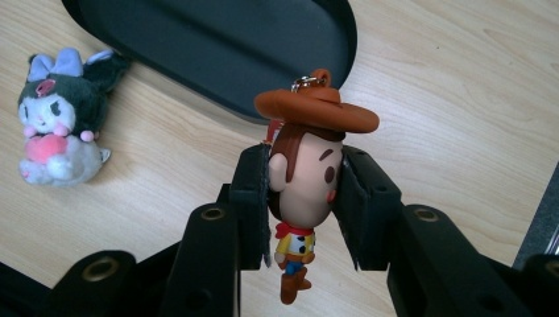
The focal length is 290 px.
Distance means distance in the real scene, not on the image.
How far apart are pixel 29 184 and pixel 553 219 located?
515 mm

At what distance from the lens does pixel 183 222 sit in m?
0.277

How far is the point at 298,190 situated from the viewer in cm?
8.9

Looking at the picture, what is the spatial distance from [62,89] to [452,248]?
11.38 inches

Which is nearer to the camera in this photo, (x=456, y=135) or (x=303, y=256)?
(x=303, y=256)

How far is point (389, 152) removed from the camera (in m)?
0.282

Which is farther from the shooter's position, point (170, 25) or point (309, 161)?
point (170, 25)

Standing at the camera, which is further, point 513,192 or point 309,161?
point 513,192

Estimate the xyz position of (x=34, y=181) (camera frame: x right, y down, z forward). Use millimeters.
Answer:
(-201, 19, 235)

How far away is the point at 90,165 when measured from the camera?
0.836 ft

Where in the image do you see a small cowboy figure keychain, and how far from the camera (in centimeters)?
(306,178), 8.9 centimeters

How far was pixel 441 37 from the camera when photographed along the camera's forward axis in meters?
0.290

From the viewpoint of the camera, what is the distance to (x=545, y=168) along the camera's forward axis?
28.2 cm

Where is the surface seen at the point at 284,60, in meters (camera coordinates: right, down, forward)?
(0.005, -0.098, 0.285)

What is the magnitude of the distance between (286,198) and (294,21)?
24.8 centimetres

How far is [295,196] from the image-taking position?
90 millimetres

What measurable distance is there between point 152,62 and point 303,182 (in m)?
0.259

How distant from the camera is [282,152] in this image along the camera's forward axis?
0.295 ft
